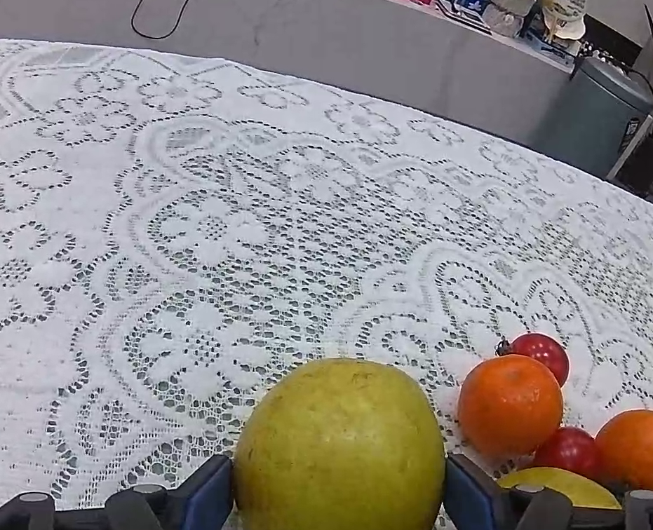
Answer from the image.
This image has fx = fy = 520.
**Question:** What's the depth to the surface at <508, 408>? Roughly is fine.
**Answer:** 19 cm

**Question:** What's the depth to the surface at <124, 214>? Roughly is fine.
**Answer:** 25 cm

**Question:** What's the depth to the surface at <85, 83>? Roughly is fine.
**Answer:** 34 cm

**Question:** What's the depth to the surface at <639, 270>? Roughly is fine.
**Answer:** 38 cm

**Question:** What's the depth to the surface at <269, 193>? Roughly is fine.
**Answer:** 30 cm

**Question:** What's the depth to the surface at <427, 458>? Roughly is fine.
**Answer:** 13 cm

